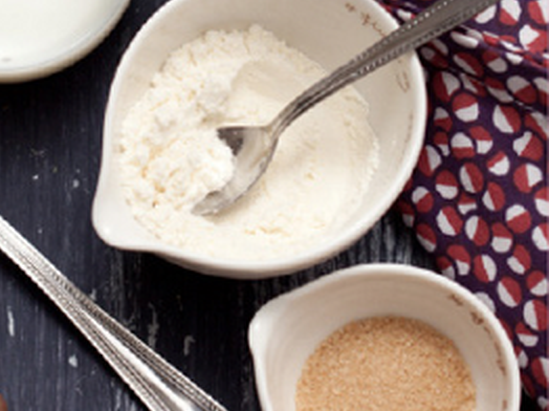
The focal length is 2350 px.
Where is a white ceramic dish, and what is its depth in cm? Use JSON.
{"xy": [306, 30], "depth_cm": 63.1}
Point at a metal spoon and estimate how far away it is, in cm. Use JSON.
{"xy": [378, 55], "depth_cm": 60.1}
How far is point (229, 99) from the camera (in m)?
0.627
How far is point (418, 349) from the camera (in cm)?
62.3
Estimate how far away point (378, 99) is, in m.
0.625
